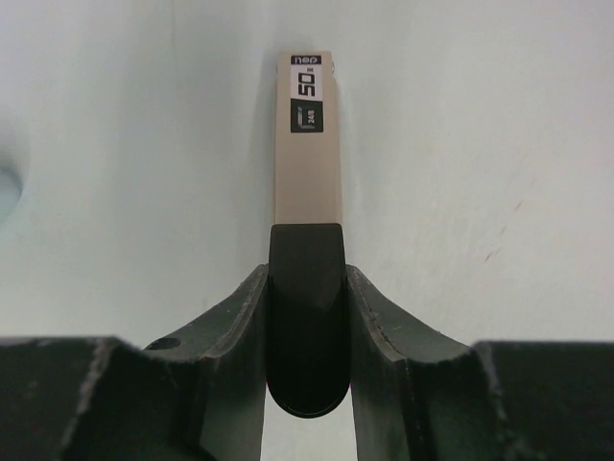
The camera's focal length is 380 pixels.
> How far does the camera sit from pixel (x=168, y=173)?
7.9 inches
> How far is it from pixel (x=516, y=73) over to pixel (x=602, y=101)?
1.9 inches
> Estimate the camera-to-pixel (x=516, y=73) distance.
7.7 inches
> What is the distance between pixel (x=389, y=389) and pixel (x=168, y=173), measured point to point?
6.8 inches
